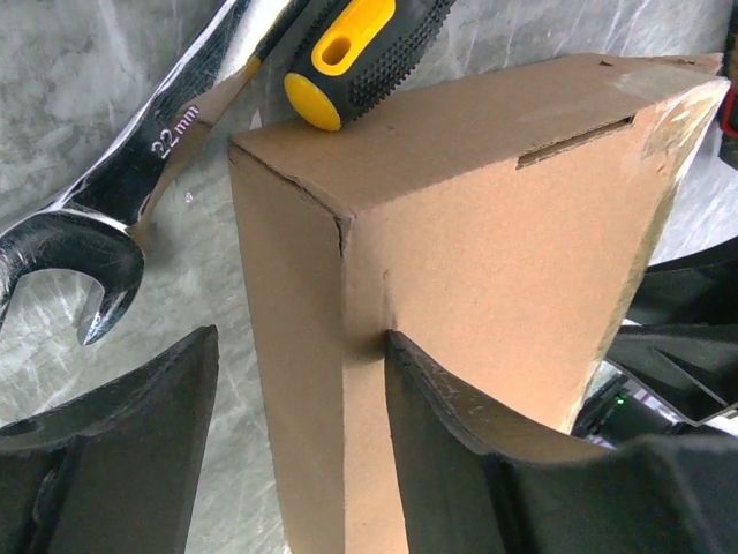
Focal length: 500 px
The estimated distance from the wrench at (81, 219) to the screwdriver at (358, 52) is 3 inches.
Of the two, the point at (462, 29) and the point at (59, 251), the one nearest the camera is the point at (59, 251).
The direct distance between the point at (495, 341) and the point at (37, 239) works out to 6 inches.
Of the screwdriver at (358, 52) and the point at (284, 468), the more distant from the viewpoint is the point at (284, 468).
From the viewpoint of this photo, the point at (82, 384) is 6 inches away.
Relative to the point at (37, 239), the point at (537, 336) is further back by 4 inches.
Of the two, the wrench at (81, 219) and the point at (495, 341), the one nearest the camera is the wrench at (81, 219).
